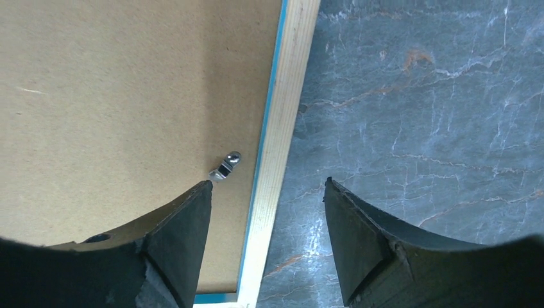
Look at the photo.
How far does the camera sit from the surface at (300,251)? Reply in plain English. The z-distance from the camera to the surface at (300,251) is 0.214 m.
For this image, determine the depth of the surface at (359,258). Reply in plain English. Seen from the camera, the surface at (359,258) lies at a depth of 0.091 m.
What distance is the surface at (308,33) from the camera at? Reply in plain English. The image puts the surface at (308,33) at a depth of 0.139 m.
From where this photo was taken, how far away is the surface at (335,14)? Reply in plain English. The surface at (335,14) sits 0.140 m from the camera.
